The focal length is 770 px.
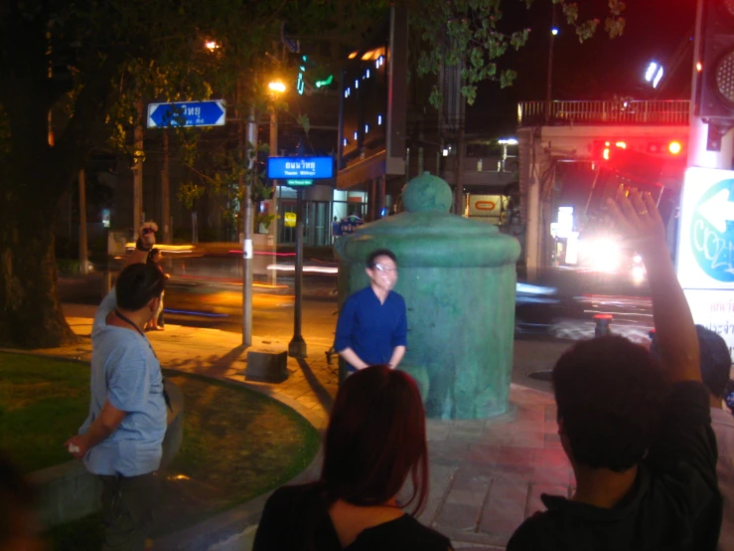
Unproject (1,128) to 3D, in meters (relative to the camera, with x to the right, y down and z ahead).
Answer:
(-5.51, -2.21, 11.59)

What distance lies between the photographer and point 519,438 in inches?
275

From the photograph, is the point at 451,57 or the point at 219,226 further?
the point at 219,226

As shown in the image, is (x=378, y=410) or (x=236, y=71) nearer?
(x=378, y=410)

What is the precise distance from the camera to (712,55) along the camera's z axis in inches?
183

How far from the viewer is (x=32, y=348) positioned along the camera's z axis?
10.4 meters

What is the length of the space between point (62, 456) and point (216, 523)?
1.45 metres

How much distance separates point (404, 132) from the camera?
7.51 m

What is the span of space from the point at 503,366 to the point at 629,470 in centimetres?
602

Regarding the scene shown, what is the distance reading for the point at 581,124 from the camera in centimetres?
3347

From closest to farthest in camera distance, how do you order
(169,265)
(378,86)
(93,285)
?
(378,86) < (93,285) < (169,265)

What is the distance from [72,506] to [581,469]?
3.93 m

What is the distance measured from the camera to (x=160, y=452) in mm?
3842

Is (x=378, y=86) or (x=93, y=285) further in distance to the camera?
(x=93, y=285)

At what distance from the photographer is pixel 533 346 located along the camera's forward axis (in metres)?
13.2

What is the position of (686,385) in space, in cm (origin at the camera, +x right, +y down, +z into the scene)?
(88, 30, 211)

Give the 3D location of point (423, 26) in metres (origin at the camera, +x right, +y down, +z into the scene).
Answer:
(0.74, -3.26, 10.08)

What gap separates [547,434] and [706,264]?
2995 millimetres

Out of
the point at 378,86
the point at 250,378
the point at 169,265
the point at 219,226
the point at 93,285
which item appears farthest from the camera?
the point at 219,226

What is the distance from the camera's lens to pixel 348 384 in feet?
6.80

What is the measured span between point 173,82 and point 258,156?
1747mm

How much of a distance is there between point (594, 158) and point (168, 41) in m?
5.65

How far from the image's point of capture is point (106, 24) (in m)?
9.27
